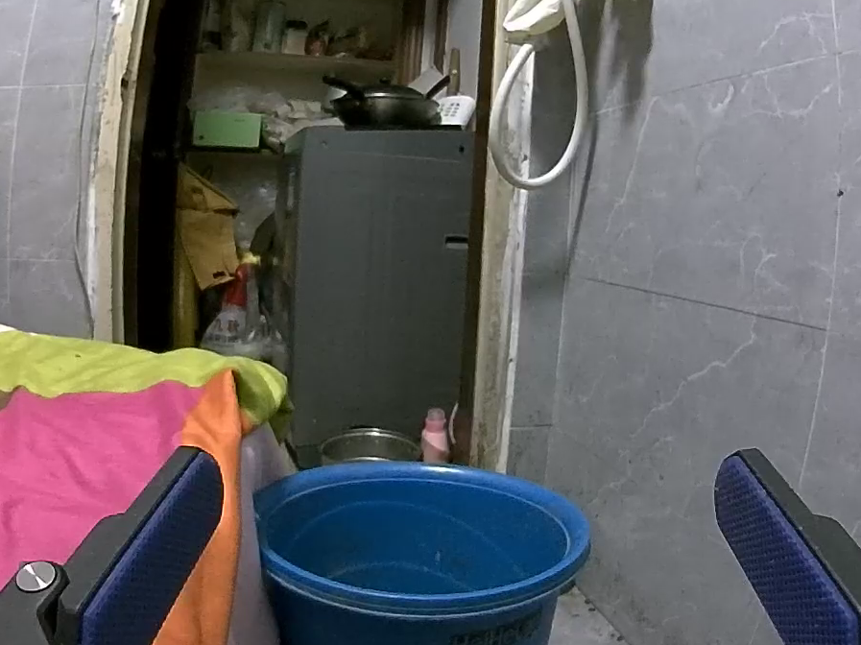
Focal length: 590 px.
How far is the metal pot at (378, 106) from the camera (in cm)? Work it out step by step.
True size ≈ 29.4 cm
Opposite edges: (331, 100), (437, 104)
Size in the image = sqrt((437 - 331)^2 + (104 - 100)^2) = 106 px
Depth = focal length * true size / size in the image = 590 * 29.4 / 106 = 163.6 cm
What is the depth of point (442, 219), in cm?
142.2
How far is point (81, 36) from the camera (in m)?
0.79
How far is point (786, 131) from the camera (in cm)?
57.9
